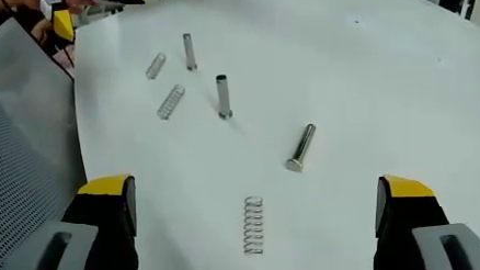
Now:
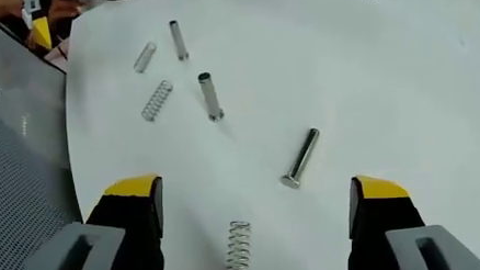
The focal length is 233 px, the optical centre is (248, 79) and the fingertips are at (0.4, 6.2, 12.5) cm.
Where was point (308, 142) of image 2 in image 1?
[307, 135]
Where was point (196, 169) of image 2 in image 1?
[210, 158]
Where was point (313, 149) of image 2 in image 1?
[311, 140]
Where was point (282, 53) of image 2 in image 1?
[281, 66]
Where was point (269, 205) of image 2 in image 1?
[275, 186]
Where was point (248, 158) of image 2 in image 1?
[255, 148]
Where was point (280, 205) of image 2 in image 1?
[285, 186]
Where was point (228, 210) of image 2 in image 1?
[240, 190]
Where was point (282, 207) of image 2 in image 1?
[287, 187]
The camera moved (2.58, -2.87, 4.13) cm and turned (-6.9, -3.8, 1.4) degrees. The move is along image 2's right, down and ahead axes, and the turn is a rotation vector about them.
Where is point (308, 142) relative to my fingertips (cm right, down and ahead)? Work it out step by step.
Match in image 1: (307, 135)
Lens distortion: small
With the camera's turn undone = (307, 135) rotated by (6.9, 3.8, -1.4) degrees = (323, 105)
Parallax in y = 105 - 142 = -37 px
Pixels from centre = 105 - 79 = 26 px
Depth = (focal length * move down - pixels from centre * move ahead) / parallax = (233 * (-2.87) - 26 * 4.13) / (-37) = (-668.71 - 107.38) / (-37) = -776.09 / (-37) = 21.0 cm
Right of the camera ≈ 5.7 cm
Down from the camera ≈ 5.9 cm
Offset = (right, down, depth) - fingertips = (5.7, 5.9, 21.0) - (0.4, 6.2, 12.5) = (5.3, -0.3, 8.5) cm
Between the fingers? no
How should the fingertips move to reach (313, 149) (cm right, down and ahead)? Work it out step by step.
Match in image 1: (311, 140)
Lens distortion: small
With the camera's turn undone = (311, 140) rotated by (6.9, 3.8, -1.4) degrees = (327, 110)
Parallax in y = 110 - 149 = -39 px
Pixels from centre = 110 - 79 = 31 px
Depth = (focal length * move down - pixels from centre * move ahead) / parallax = (233 * (-2.87) - 31 * 4.13) / (-39) = (-668.71 - 128.03) / (-39) = -796.74 / (-39) = 20.4 cm
Right of the camera ≈ 6.1 cm
Down from the camera ≈ 6.5 cm
Offset = (right, down, depth) - fingertips = (6.1, 6.5, 20.4) - (0.4, 6.2, 12.5) = (5.7, 0.3, 7.9) cm
Between the fingers? no
